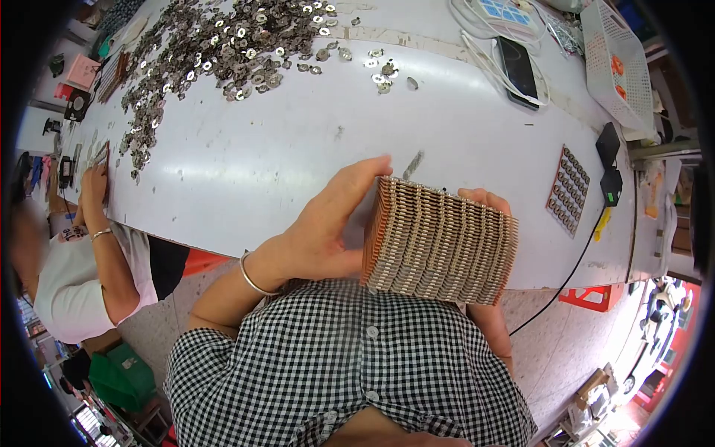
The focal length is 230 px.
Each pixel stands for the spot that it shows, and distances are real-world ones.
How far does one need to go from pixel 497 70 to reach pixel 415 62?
15.4cm

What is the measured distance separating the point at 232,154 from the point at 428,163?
28.8 centimetres

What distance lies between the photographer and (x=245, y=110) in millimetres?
298

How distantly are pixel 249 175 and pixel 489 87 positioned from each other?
1.348 feet

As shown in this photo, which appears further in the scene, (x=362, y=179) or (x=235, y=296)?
(x=235, y=296)

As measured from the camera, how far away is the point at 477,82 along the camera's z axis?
293 mm

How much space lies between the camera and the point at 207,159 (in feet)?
0.99

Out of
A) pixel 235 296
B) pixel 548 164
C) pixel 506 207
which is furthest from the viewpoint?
pixel 548 164

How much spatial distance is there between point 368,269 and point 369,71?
29.3 cm

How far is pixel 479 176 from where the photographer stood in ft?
0.98

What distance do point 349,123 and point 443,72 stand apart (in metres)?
0.18

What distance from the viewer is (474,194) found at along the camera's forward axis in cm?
21.6

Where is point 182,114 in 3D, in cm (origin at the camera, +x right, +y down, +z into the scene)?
(-33.1, -19.7, 30.0)

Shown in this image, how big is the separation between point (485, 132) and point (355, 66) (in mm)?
223

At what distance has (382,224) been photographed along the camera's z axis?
15.7 centimetres

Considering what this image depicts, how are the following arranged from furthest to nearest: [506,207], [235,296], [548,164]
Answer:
1. [548,164]
2. [235,296]
3. [506,207]

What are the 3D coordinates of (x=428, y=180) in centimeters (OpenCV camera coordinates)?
(9.5, -5.3, 30.3)

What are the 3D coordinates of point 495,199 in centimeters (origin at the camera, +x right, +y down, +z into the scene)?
(12.4, -1.8, 18.2)

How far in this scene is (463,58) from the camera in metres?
0.29

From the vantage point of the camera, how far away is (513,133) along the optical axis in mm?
294

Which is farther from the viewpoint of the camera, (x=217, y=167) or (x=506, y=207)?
(x=217, y=167)

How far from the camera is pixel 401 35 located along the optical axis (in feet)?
0.95
